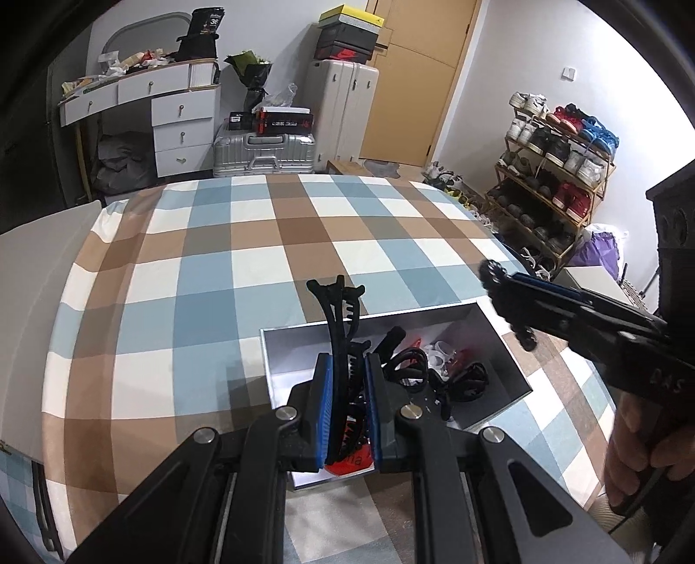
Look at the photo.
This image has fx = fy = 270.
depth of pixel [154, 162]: 1071 millimeters
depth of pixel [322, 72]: 1017 millimeters
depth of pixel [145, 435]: 137 millimeters
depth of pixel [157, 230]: 289 millimeters
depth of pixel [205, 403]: 171 millimeters
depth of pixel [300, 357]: 192 millimeters
